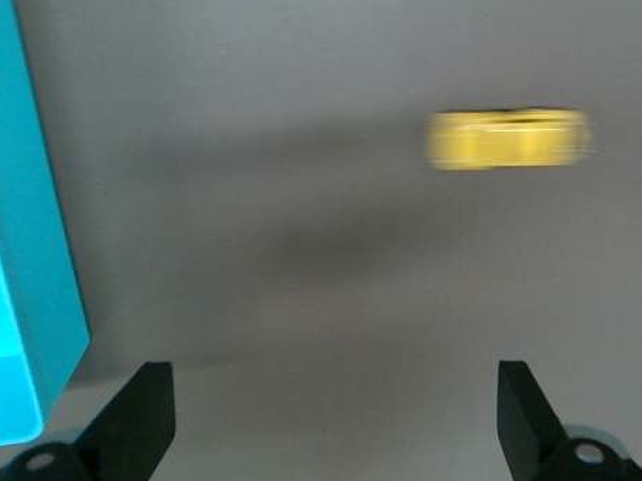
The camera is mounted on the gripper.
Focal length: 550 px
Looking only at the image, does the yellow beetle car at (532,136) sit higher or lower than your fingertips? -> higher
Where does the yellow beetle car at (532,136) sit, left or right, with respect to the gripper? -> right
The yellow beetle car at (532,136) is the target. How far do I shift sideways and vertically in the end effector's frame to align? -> 0.141 metres to the right, 0.059 metres up
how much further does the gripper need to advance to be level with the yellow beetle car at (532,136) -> about 0.291 metres
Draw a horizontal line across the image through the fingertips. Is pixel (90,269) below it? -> no
